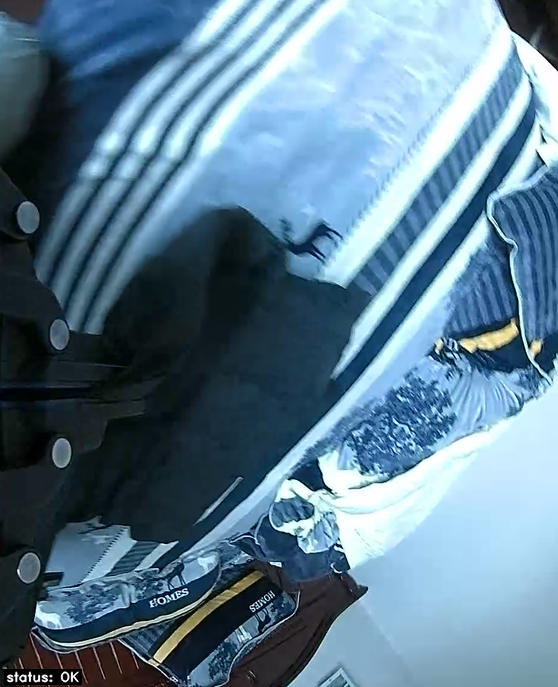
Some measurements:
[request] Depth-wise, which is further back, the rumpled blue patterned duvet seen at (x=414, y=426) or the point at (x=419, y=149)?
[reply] the rumpled blue patterned duvet seen at (x=414, y=426)
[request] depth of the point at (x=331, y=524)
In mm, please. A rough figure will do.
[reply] approximately 1016 mm
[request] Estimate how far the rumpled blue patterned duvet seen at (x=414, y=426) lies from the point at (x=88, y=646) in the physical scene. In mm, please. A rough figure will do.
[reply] approximately 1130 mm
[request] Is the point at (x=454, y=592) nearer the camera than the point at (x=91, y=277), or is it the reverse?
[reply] the point at (x=91, y=277)
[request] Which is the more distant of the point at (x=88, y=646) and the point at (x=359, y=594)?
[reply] the point at (x=359, y=594)
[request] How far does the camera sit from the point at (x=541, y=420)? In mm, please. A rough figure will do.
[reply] approximately 1539 mm
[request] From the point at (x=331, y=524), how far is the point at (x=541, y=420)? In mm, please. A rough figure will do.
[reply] approximately 1330 mm
